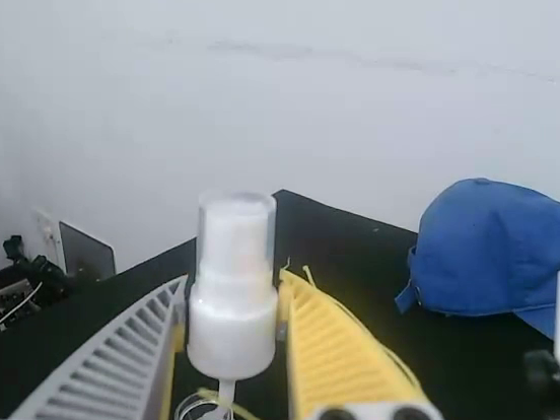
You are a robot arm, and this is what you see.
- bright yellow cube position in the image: No bright yellow cube in this image.
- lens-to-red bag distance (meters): Red bag not found.
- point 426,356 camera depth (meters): 0.446
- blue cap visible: YES.
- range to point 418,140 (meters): 0.669
